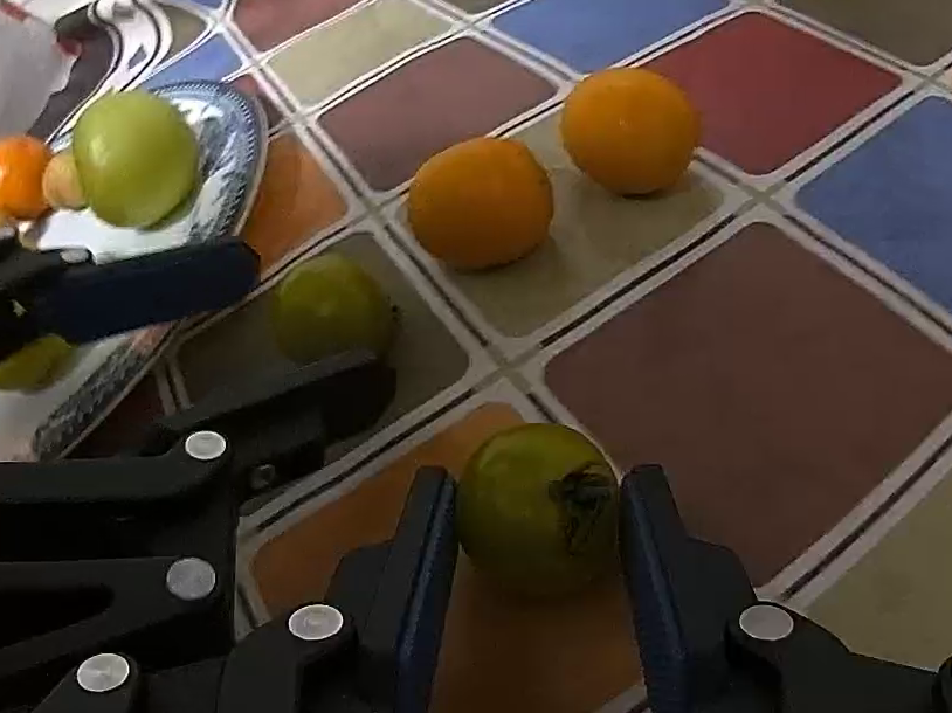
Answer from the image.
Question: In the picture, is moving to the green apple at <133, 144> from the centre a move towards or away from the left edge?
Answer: towards

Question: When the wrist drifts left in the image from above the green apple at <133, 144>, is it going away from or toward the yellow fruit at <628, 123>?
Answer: away from

